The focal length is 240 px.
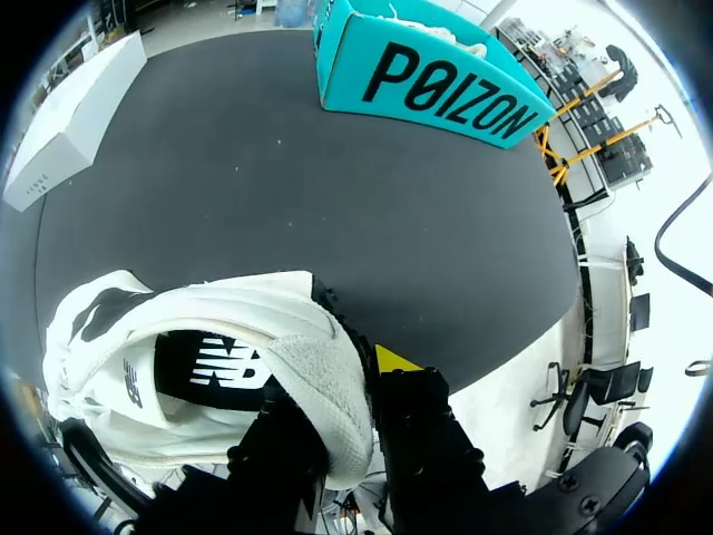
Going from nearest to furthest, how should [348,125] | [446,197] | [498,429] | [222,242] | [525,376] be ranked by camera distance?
1. [222,242]
2. [348,125]
3. [446,197]
4. [498,429]
5. [525,376]

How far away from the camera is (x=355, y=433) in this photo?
0.061 metres

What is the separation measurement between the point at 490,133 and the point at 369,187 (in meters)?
0.289

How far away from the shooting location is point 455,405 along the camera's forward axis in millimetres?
1089

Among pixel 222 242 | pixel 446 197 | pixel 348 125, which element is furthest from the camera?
pixel 446 197

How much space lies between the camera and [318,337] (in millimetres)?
75

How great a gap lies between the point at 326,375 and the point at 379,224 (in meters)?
0.222

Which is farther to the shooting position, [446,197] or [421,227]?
[446,197]

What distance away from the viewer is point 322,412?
0.061 meters

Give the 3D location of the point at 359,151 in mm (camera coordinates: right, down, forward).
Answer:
(1, -145, 282)

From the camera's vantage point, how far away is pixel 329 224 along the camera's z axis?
0.832ft

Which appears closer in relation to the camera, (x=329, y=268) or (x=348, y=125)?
(x=329, y=268)

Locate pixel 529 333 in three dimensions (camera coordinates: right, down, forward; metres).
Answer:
(0.311, 0.129, 0.333)

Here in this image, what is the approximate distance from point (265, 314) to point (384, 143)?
0.297 m

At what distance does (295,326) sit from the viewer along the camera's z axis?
0.075m

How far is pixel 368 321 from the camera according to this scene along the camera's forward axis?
24.9cm

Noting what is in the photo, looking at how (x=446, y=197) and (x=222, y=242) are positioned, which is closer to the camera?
(x=222, y=242)

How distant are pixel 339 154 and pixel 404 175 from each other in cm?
9.1

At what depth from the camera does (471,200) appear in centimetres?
32.9

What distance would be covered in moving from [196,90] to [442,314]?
49.2 cm

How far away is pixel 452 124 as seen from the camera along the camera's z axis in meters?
0.326

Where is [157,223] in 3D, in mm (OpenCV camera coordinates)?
(-229, -45, 193)

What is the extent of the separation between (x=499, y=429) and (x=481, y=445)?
0.623ft
